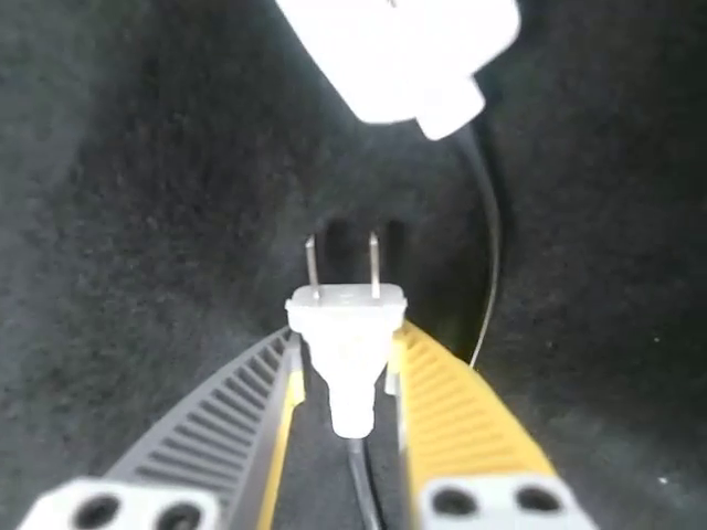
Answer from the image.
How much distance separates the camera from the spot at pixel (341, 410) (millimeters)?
Estimated at 126 mm.

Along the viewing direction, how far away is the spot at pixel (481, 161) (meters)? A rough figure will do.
0.12 m, roughly.

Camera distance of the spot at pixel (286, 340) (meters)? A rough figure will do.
The spot at pixel (286, 340) sits about 0.12 m away.

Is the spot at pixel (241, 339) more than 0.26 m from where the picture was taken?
No

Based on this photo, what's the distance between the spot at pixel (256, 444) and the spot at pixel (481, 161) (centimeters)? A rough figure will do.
I'd say 8 cm.

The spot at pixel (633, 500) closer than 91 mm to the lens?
No

